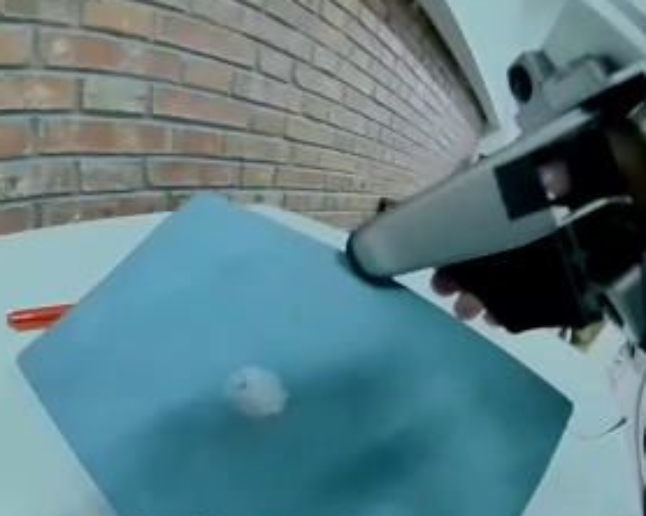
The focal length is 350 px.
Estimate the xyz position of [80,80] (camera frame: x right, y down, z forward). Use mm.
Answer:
(-304, -270, 405)

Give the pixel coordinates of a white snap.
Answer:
(252, 387)

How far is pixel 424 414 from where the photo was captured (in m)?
0.123

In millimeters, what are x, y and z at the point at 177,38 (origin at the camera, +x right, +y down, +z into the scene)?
(-202, -371, 525)

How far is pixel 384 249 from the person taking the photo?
0.488 feet

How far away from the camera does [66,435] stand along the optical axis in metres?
0.105

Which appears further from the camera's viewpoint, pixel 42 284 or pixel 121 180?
pixel 121 180

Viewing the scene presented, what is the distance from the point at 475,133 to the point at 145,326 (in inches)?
117.34

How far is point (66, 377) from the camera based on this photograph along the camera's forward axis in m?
0.125

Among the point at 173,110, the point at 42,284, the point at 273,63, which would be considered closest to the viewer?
the point at 42,284

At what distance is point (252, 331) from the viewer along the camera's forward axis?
0.470 feet

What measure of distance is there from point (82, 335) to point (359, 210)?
127.1 centimetres

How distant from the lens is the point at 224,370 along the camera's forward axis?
0.428 feet

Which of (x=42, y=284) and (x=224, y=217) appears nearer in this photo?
(x=224, y=217)

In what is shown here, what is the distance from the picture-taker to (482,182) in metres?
0.131

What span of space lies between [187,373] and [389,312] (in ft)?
0.287

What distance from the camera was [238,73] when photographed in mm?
664

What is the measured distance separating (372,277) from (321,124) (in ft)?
2.902
